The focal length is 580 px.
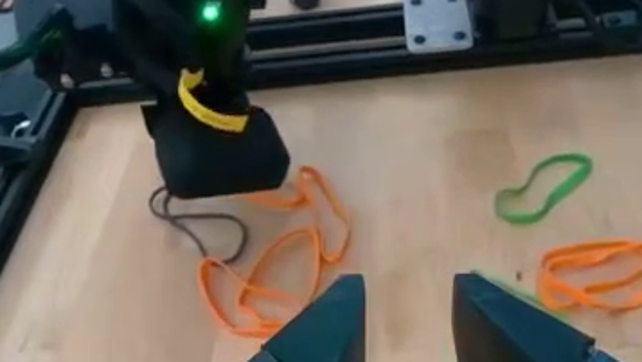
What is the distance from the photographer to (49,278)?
39.7cm

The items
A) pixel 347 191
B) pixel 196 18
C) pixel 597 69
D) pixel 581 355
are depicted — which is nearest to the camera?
pixel 581 355

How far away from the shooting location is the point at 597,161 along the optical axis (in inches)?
14.74

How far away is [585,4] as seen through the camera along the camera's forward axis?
1.440 ft

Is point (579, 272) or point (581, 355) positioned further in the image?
point (579, 272)

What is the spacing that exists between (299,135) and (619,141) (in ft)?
0.745

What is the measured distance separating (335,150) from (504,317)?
13.76 inches

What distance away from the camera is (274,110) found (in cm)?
47.2

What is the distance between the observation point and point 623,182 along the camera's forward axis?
1.177 feet

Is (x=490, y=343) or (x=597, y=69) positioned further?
(x=597, y=69)

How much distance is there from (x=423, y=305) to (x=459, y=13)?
0.817 feet

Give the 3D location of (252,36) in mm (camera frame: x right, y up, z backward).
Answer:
(-59, 125, -521)

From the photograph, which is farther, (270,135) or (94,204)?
(94,204)

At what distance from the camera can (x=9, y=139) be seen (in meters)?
0.457

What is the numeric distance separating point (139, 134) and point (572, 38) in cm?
35.0

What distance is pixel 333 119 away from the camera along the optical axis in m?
0.452

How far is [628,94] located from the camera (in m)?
0.410

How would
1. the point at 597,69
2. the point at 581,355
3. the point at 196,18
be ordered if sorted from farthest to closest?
the point at 597,69 → the point at 196,18 → the point at 581,355

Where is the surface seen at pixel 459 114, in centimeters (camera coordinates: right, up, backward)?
(10.3, 4.9, -42.9)

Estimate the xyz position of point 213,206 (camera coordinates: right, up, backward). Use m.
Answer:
(-0.075, -0.018, -0.413)

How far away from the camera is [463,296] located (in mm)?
97

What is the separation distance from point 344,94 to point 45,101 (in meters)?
0.248

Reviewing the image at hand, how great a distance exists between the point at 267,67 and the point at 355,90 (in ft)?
0.246
